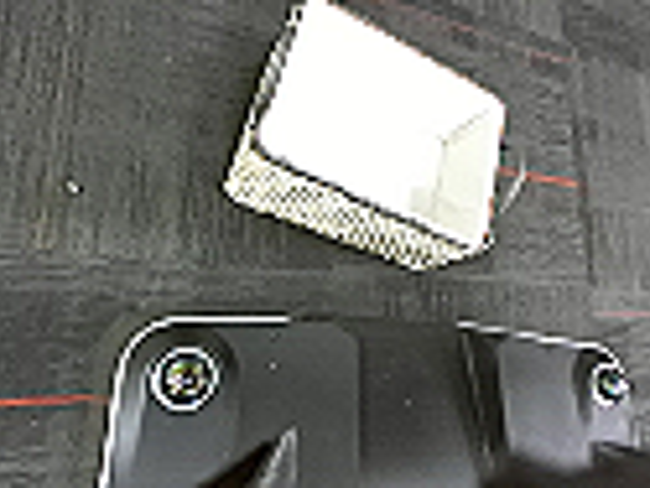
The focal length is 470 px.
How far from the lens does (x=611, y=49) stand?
1223 millimetres

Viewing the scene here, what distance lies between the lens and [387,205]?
2.162 feet

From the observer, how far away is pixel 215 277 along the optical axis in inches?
28.32

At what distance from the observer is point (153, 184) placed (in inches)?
28.03

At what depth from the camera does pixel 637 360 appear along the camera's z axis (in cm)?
102.9

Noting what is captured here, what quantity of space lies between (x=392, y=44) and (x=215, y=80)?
11.49 inches

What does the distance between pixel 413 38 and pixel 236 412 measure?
834 millimetres

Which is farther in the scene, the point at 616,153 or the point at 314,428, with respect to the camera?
the point at 616,153

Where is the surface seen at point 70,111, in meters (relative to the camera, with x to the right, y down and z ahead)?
(-0.361, -0.188, 0.689)

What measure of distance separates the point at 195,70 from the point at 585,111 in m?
0.932

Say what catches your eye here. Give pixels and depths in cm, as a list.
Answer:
- basket (371, 137): 85.9 cm
- charcoal carpet floor (65, 194): 66.4 cm

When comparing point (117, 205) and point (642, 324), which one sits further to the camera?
point (642, 324)

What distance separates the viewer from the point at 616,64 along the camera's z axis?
122.1cm

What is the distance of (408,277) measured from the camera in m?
0.849

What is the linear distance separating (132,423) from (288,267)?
399mm

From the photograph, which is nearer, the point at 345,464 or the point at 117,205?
the point at 345,464

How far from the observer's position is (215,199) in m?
0.743

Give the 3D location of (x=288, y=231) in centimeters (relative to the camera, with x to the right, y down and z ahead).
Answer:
(-5.9, -2.1, 77.9)
